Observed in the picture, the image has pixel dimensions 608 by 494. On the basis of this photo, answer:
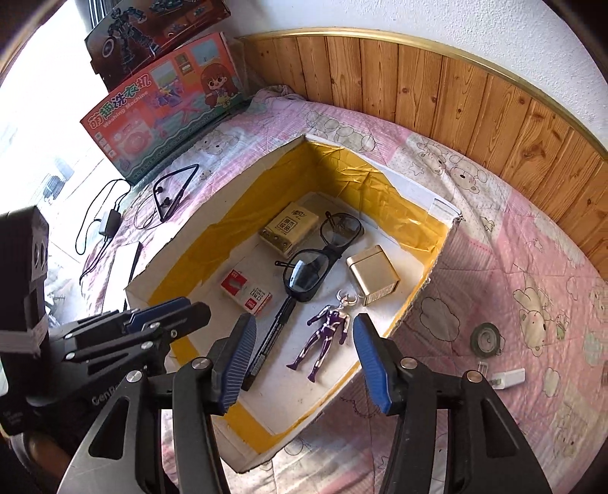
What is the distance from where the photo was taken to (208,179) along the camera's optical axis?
17.73 inches

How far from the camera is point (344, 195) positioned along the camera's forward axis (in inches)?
12.77

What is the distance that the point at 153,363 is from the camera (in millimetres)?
86

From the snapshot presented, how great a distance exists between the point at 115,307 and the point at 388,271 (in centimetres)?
47.3

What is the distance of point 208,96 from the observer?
1.815ft

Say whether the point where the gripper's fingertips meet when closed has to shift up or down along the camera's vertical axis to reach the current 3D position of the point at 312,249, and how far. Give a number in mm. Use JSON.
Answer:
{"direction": "up", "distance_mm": 48}

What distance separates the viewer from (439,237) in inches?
9.14

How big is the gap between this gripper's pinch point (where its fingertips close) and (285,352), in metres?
0.16

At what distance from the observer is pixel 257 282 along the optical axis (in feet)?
1.05

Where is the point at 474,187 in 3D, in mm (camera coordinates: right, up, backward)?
(322, 133, -342)

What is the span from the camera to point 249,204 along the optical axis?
0.972ft

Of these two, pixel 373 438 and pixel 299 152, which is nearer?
pixel 373 438

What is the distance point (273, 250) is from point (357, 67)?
45.3 centimetres

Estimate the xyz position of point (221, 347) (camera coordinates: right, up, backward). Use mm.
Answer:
(-34, -37, -87)

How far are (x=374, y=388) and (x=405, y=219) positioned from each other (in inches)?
9.13

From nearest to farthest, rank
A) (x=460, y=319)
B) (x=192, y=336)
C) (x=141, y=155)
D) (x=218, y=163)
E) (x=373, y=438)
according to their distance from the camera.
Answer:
(x=373, y=438), (x=460, y=319), (x=192, y=336), (x=218, y=163), (x=141, y=155)

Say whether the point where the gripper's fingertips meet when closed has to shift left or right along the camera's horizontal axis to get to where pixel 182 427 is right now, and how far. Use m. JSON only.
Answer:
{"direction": "left", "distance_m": 0.035}

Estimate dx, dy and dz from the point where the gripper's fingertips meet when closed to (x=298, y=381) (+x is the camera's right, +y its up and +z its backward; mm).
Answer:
(-8, -111, -121)

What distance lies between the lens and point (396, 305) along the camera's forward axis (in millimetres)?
274

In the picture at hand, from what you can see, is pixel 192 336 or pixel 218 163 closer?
pixel 192 336

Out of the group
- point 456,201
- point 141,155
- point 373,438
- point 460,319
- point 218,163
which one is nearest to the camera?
point 373,438

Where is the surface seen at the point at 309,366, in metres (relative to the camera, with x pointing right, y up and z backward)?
(0.006, -0.130, -0.258)

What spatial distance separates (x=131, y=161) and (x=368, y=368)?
749 mm

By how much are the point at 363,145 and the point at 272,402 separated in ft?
1.55

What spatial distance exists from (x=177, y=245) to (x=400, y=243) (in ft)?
0.93

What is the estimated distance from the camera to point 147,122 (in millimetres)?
470

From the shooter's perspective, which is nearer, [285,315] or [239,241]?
[285,315]
